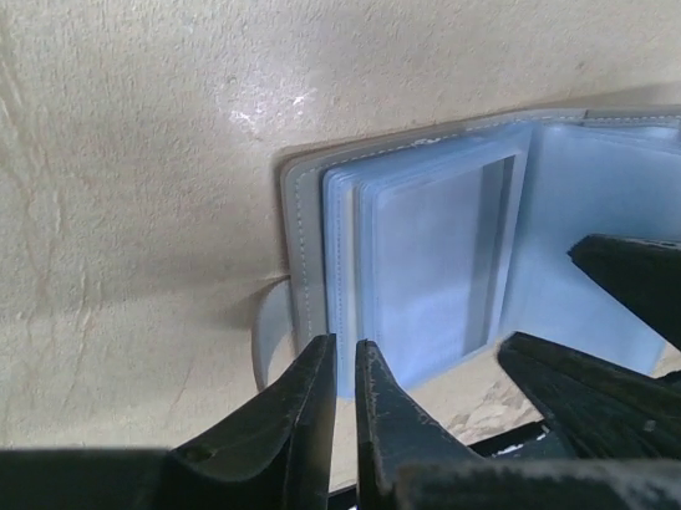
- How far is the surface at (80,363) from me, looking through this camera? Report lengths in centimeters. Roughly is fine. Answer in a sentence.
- The depth is 16 cm.
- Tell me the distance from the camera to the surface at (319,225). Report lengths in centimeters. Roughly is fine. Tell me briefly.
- Looks like 16 cm.
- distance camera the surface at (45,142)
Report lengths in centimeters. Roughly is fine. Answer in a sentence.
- It's roughly 12 cm from the lens.
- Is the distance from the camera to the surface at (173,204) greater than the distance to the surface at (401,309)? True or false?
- false
